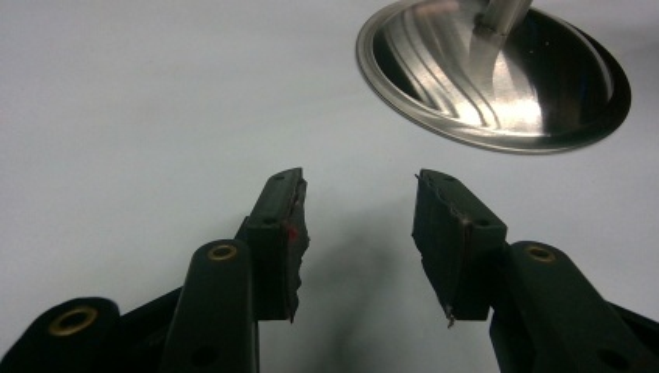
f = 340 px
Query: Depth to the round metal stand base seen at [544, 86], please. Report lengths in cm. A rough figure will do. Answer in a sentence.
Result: Seen from the camera, the round metal stand base seen at [544, 86] lies at a depth of 17 centimetres.
